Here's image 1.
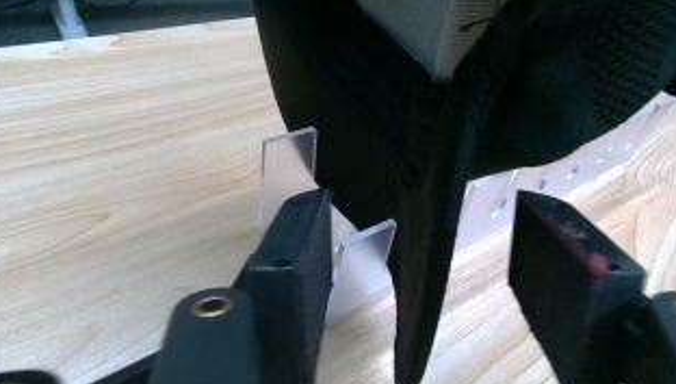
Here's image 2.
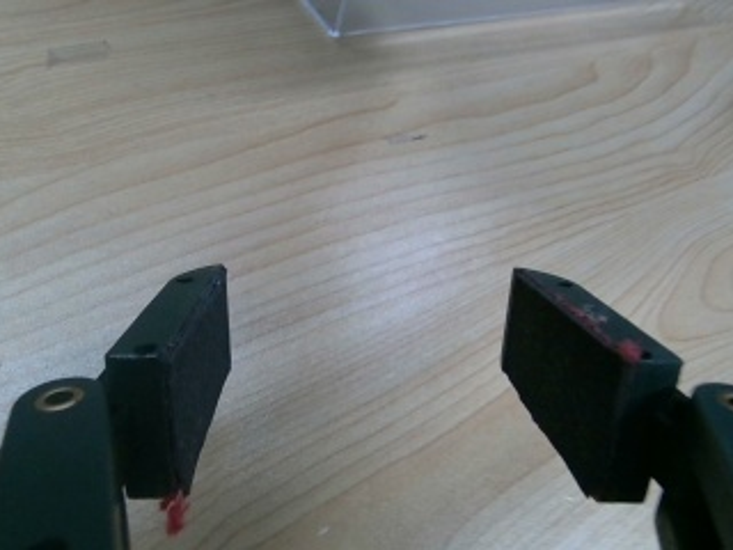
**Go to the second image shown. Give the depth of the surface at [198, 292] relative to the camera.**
The surface at [198, 292] sits about 3.4 inches away.

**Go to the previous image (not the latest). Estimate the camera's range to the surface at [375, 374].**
Depth: 8.5 inches.

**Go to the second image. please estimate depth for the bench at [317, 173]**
The camera is 6.9 inches from the bench at [317, 173].

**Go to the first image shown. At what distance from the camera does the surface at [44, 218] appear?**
I'd estimate 9.9 inches.

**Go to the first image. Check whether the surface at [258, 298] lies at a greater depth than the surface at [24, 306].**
No

